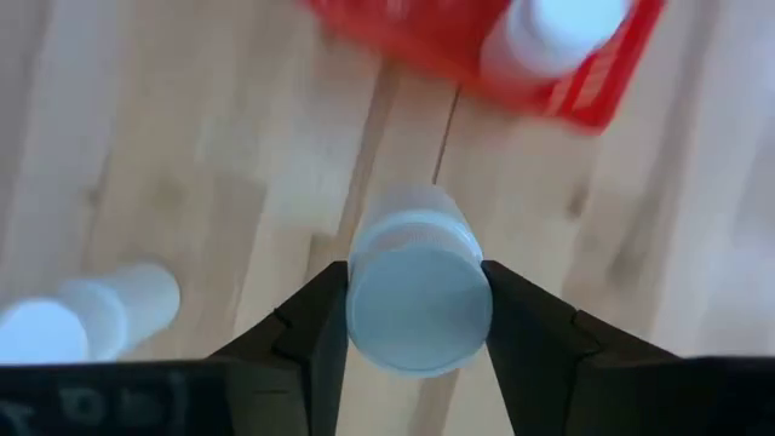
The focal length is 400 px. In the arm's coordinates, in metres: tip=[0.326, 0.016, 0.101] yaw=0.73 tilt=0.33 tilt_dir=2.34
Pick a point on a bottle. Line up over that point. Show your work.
Bottle: pixel (547, 34)
Going straight down, the gripper lands at: (424, 285)
Gap right in the picture ≈ 0.050 m
Gap up in the picture ≈ 0.086 m
Picture right, in the arm's axes = (cos(yaw), sin(yaw)) = (cos(0.73), sin(0.73)) = (0.745, 0.667)
Picture up, in the arm's axes = (-sin(yaw), cos(yaw)) = (-0.667, 0.745)
Move = gap right · picture right + gap up · picture up = 0.050 · (0.745, 0.667) + 0.086 · (-0.667, 0.745) = (-0.020, 0.097) m
Goal = tip + move = (0.326, 0.016) + (-0.020, 0.097) = (0.306, 0.113) m
Length of the move = √((-0.020)² + 0.097²) = 0.099 m
Lined up to begin with (within 0.02 m)? 0.099 ≥ 0.02, so no
